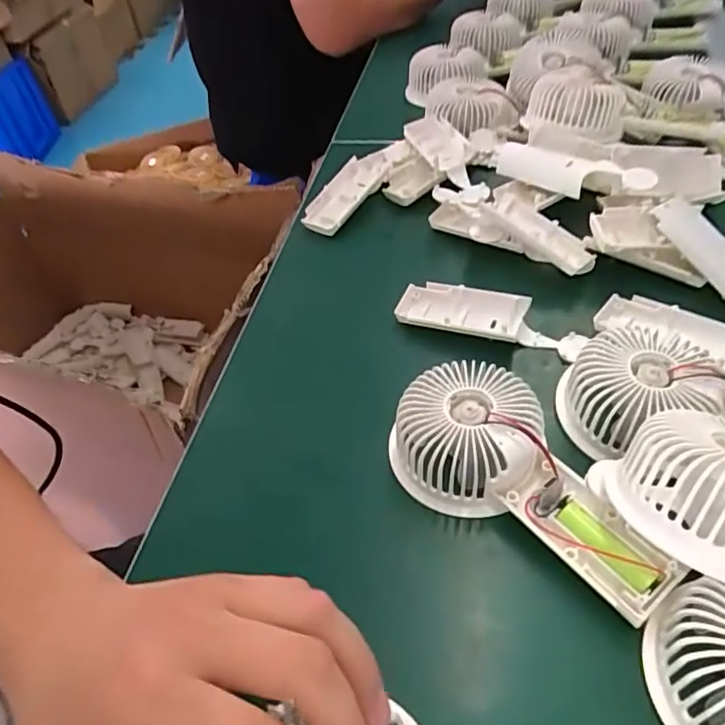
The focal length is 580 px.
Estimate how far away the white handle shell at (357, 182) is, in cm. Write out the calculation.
Edges: (400, 140), (311, 230)
Real size ≈ 11.5 cm
Size in pixels = √((400 - 311)² + (230 - 140)²) = 127 px
Distance from the camera = focal length · real size / size in pixels = 580 · 11.5 / 127 = 52.5 cm
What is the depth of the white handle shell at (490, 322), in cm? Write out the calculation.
Edges: (402, 295), (588, 339)
Real size ≈ 13.2 cm
Size in pixels = √((588 - 402)² + (339 - 295)²) = 191 px
Distance from the camera = focal length · real size / size in pixels = 580 · 13.2 / 191 = 40.1 cm
